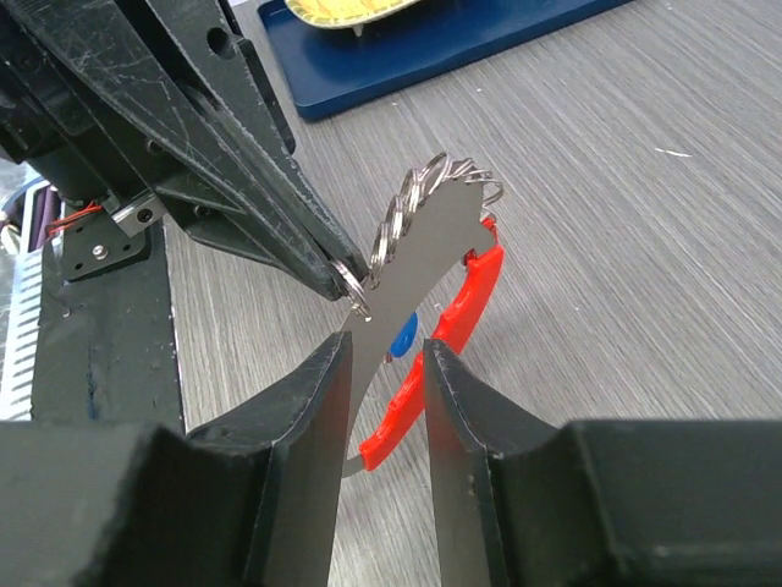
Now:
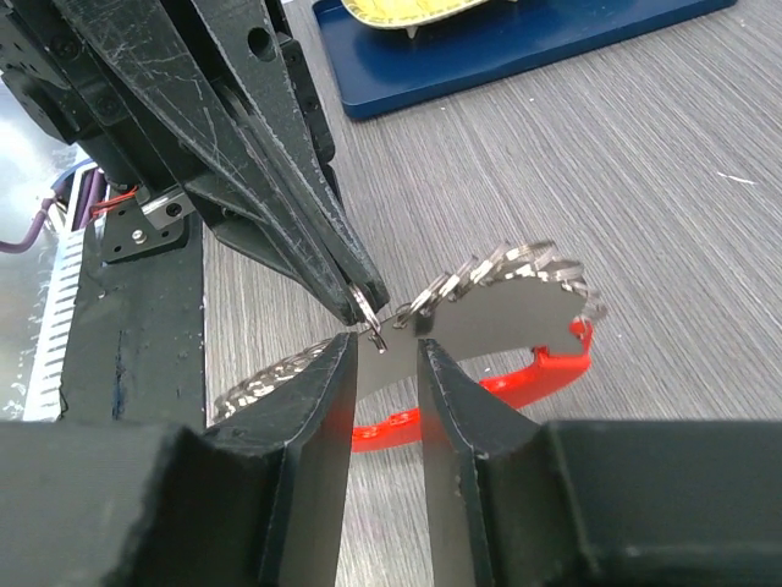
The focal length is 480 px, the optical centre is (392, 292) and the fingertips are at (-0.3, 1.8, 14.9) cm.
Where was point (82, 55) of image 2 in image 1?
[44, 67]
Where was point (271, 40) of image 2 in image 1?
[229, 39]
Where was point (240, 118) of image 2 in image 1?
[208, 114]
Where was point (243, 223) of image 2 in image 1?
[216, 220]
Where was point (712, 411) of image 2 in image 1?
[665, 371]
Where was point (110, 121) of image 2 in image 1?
[76, 131]
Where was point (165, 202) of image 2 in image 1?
[134, 209]
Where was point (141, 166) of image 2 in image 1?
[107, 175]
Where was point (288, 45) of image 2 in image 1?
[243, 44]
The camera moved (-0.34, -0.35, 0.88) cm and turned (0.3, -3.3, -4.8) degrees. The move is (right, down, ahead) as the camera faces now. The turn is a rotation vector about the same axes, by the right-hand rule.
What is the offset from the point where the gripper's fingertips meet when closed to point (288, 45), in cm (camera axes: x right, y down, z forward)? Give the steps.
Same point in image 1: (243, 44)
Lens distortion: small
Corrected for the turn = (243, 44) rotated by (-0.3, 3.3, 4.8) degrees = (294, 41)
Parallax in x = 294 - 288 = 6 px, too small to triangulate
Depth ≈ 16.3 cm
Right of the camera = (x - centre x) * depth / focal length = (288 - 392) * 16.3 / 480 = -3.5 cm
Down from the camera = (y - centre y) * depth / focal length = (45 - 292) * 16.3 / 480 = -8.4 cm
From the fingertips = (right, down, depth) - fingertips = (-3.5, -8.4, 16.3) - (-0.3, 1.8, 14.9) = (-3.2, -10.2, 1.4) cm
Would the fingertips close on that exact spot? no
